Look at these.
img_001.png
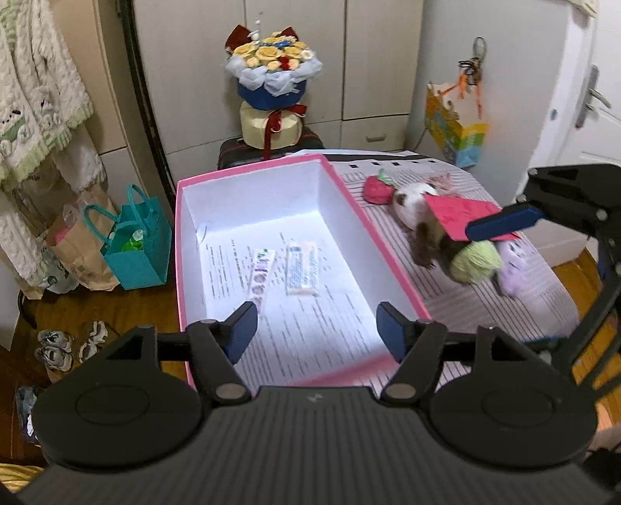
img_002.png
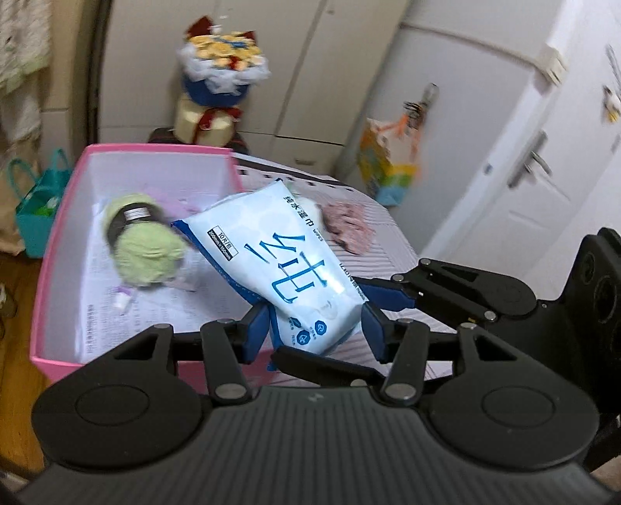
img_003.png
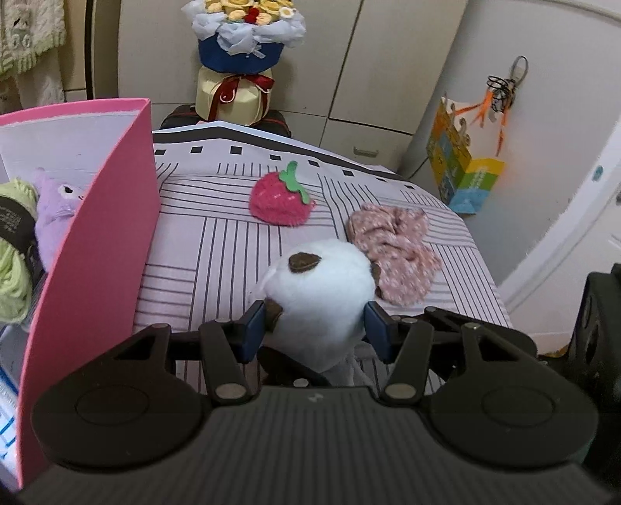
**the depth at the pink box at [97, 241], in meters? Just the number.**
0.114

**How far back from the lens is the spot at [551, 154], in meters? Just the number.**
0.436

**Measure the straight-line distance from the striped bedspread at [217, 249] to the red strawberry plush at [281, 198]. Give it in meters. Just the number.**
0.073

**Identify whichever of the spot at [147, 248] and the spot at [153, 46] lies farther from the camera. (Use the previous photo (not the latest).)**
spot at [153, 46]

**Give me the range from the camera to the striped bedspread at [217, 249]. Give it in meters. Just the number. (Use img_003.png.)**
0.240

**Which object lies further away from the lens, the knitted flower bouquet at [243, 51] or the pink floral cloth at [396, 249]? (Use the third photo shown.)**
knitted flower bouquet

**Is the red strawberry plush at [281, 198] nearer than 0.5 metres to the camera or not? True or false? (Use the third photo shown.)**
true

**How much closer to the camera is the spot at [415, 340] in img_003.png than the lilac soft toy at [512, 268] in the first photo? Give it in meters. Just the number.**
0.269

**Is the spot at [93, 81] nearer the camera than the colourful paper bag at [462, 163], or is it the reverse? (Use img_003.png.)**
colourful paper bag at [462, 163]

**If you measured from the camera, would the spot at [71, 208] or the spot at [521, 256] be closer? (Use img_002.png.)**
spot at [71, 208]

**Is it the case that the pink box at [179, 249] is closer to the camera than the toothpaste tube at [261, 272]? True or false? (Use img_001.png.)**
true

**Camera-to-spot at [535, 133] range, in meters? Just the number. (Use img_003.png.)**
0.476

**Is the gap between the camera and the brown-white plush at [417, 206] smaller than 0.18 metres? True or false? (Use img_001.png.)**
false

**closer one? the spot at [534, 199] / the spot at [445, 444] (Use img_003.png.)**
spot at [445, 444]

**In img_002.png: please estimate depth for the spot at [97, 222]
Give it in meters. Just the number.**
0.324

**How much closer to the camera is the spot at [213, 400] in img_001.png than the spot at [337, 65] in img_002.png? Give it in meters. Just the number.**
0.915

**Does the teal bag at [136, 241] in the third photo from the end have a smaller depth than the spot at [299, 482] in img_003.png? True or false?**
false

